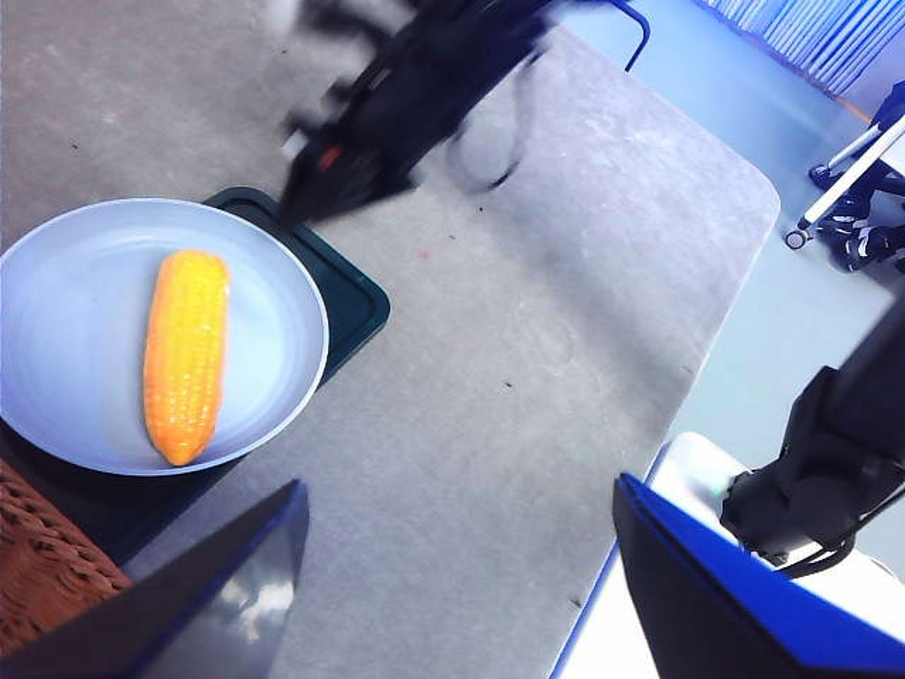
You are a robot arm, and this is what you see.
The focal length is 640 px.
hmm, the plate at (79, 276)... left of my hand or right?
left
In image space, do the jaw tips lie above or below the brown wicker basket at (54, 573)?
above
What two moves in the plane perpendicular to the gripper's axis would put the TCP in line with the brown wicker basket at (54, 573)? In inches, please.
left by 7in, down by 5in
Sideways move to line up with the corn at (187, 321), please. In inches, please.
left by 7in
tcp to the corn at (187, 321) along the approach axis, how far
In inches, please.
approximately 11in
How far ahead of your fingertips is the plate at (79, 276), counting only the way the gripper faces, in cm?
approximately 32cm
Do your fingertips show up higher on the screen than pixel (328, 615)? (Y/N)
Y
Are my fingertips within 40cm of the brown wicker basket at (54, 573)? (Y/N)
Y
